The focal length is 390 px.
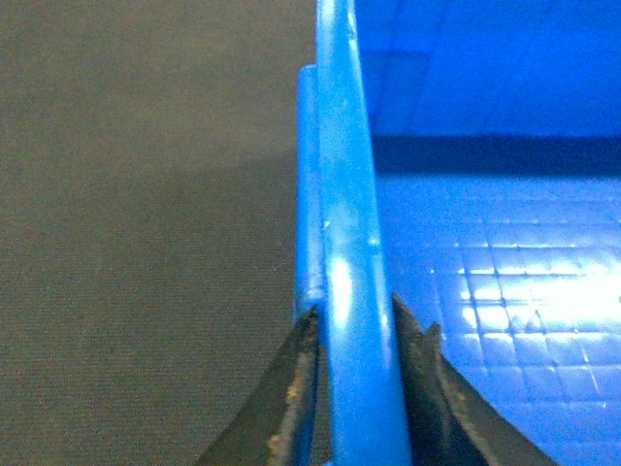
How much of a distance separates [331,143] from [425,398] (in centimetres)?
7.0

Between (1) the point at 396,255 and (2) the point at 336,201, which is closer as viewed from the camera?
(2) the point at 336,201

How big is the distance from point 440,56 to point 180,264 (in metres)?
0.226

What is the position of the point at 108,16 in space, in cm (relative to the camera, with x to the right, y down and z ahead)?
(-23.9, -25.2, 44.1)

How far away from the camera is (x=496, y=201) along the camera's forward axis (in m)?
0.306

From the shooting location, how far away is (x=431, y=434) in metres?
0.075

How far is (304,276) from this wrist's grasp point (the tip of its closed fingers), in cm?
1.9

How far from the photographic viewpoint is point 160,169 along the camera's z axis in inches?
12.68

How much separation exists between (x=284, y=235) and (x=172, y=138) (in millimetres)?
143

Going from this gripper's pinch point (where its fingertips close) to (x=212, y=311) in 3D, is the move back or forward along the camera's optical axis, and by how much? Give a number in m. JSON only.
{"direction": "forward", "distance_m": 0.157}

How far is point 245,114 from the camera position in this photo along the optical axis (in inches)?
14.26

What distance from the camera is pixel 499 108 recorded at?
30.6 centimetres

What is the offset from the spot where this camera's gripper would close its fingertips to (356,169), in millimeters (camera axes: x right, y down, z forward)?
(1, -42, 6)

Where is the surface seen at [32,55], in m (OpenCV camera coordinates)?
(-0.292, -0.188, 0.399)

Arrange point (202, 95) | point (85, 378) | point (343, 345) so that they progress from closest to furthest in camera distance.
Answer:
point (343, 345) < point (85, 378) < point (202, 95)

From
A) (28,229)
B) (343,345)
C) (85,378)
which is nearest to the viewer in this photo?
(343,345)

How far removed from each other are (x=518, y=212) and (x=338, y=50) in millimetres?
227

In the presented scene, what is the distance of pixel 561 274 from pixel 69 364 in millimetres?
328

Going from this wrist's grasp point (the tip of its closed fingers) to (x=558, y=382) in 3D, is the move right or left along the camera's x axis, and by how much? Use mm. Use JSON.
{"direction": "right", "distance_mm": 136}

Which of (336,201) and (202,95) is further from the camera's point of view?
(202,95)

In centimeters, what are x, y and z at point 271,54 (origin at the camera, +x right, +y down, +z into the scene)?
(-5.2, -19.6, 41.4)

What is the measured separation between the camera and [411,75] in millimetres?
274

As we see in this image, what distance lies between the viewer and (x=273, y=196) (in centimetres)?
31.0

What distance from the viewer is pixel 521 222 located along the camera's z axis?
11.69 inches

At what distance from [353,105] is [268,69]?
31.7 centimetres

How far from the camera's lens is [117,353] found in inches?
9.51

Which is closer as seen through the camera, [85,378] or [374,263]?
[374,263]
